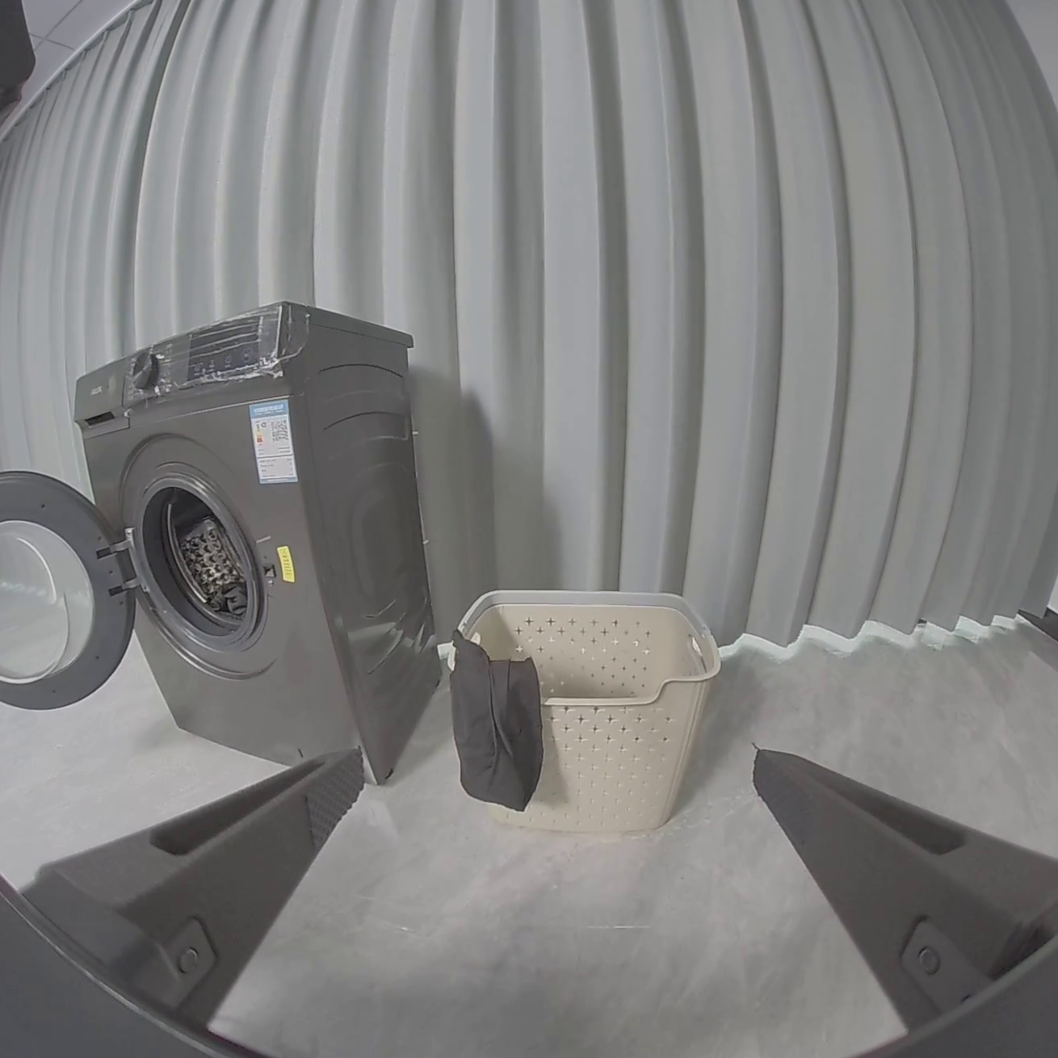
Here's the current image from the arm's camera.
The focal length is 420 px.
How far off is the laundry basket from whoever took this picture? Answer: about 78.9 cm
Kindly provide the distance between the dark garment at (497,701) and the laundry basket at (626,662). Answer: about 36.0 cm
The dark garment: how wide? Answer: about 11.5 cm
